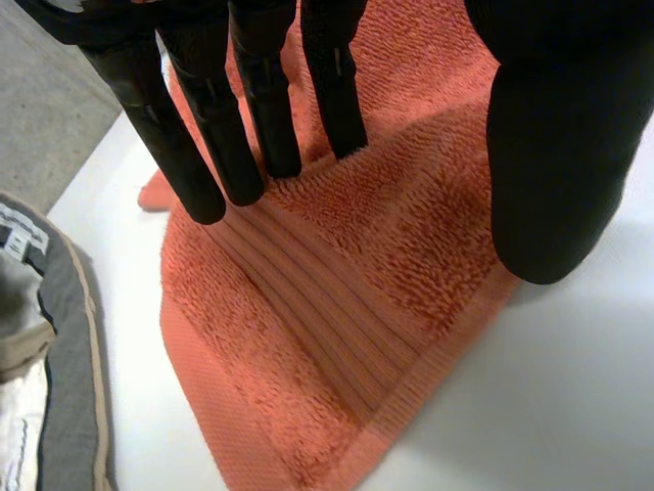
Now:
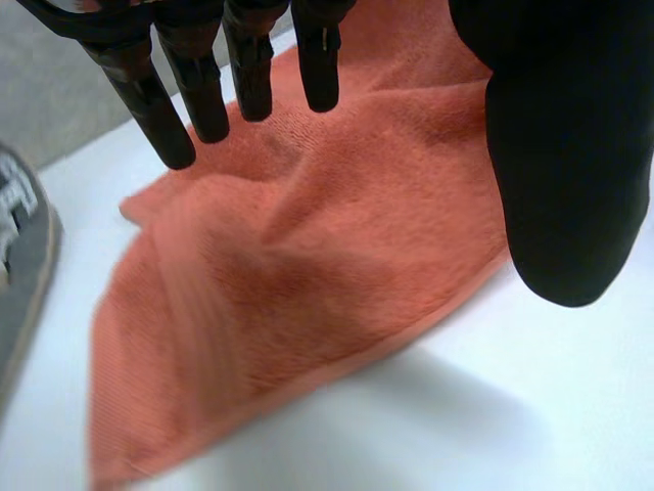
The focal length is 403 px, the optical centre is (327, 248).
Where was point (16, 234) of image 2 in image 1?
[41, 279]
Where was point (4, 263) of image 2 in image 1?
[42, 314]
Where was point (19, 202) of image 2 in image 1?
[30, 245]
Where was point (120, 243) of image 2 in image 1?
[157, 239]
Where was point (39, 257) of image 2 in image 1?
[75, 290]
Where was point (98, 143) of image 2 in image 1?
[86, 167]
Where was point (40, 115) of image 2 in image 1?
[14, 161]
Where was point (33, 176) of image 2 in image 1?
[30, 211]
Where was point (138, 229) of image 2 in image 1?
[167, 214]
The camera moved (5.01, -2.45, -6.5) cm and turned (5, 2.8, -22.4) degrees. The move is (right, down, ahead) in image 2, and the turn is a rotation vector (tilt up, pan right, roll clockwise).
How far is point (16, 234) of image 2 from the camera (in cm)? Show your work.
Match in image 1: (41, 279)
Lens distortion: small
With the camera's turn undone = (41, 279) rotated by (-5, -2.8, 22.4) degrees = (15, 196)
Parallax in y = 196 - 234 = -38 px
Pixels from centre = 196 - 248 = -52 px
Depth = (focal length * move down - pixels from centre * move ahead) / parallax = (403 * (-2.45) - (-52) * (-6.5)) / (-38) = (-987.35 - 338) / (-38) = -1325.35 / (-38) = 34.9 cm
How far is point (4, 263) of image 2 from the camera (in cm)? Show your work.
Match in image 1: (42, 314)
Lens distortion: small
With the camera's turn undone = (42, 314) rotated by (-5, -2.8, 22.4) degrees = (-1, 229)
Parallax in y = 229 - 263 = -34 px
Pixels from centre = 229 - 248 = -19 px
Depth = (focal length * move down - pixels from centre * move ahead) / parallax = (403 * (-2.45) - (-19) * (-6.5)) / (-34) = (-987.35 - 123.5) / (-34) = -1110.85 / (-34) = 32.7 cm
